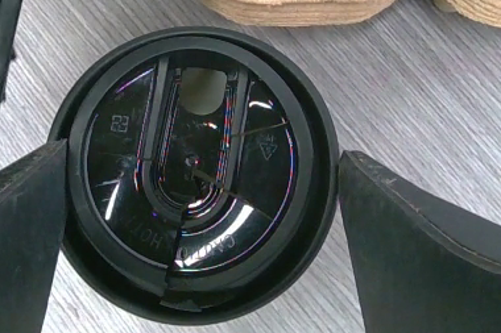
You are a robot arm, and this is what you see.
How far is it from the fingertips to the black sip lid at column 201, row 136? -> 0.9 centimeters
